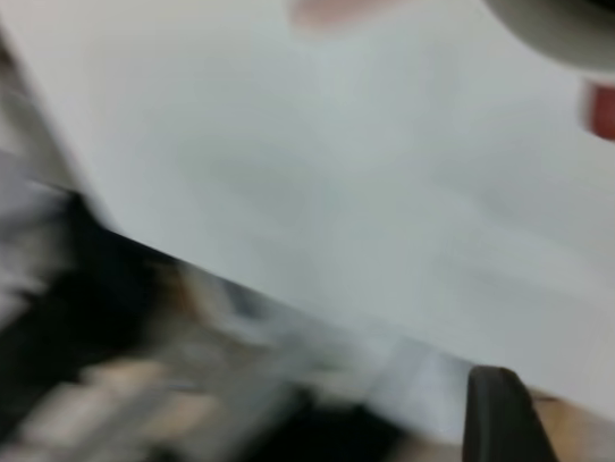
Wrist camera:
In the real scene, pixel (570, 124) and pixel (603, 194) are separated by 0.04 m, point to point.
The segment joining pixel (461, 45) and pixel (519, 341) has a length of 0.19 m.
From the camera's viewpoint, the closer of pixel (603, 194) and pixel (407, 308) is pixel (603, 194).
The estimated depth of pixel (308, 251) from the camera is 0.53 m.
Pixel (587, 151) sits 0.30 m from the camera.
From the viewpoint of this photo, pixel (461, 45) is 0.32 m away.
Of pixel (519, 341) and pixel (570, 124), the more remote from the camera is pixel (519, 341).
